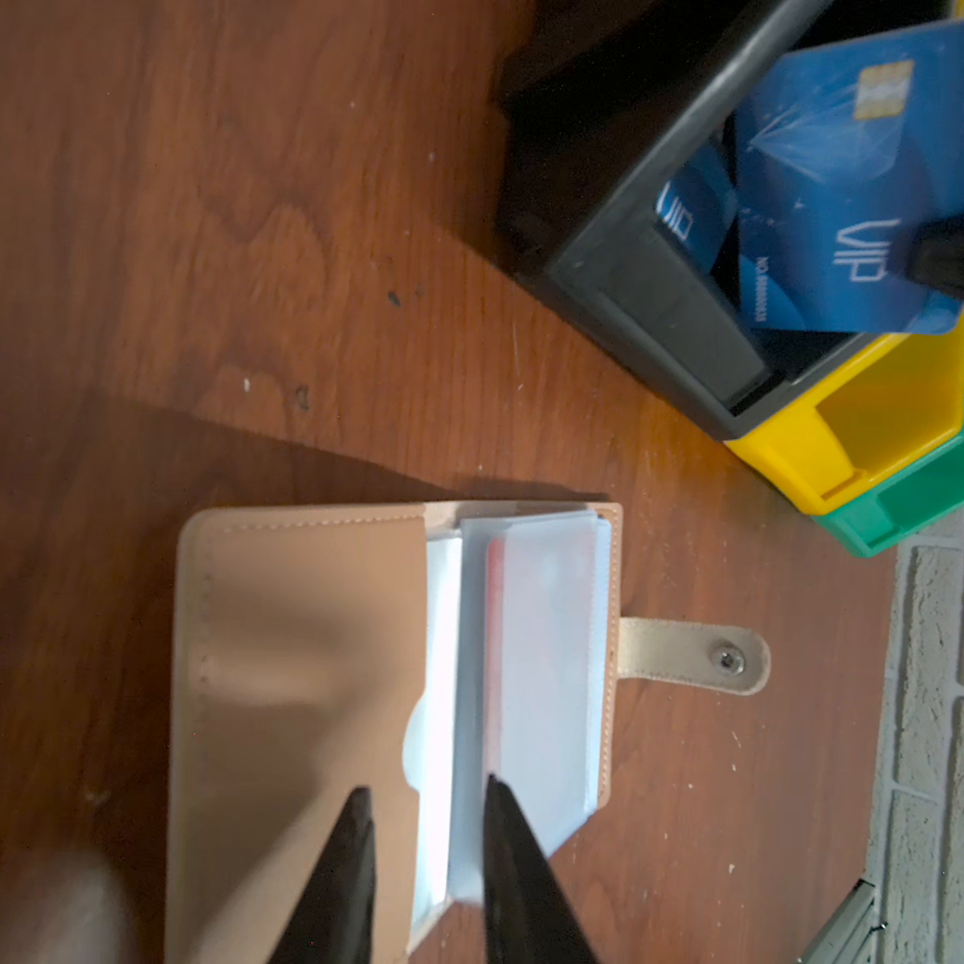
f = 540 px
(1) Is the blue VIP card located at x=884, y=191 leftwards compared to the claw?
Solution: no
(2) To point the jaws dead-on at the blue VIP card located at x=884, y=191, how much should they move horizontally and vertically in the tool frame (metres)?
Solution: 0.127 m right, 0.093 m up
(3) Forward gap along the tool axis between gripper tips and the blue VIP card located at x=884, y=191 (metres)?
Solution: 0.105 m
